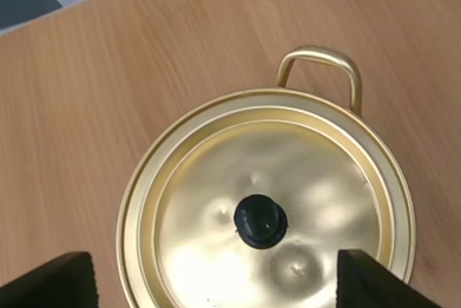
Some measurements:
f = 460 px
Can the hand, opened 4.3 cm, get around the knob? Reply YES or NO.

YES

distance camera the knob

23.7 cm

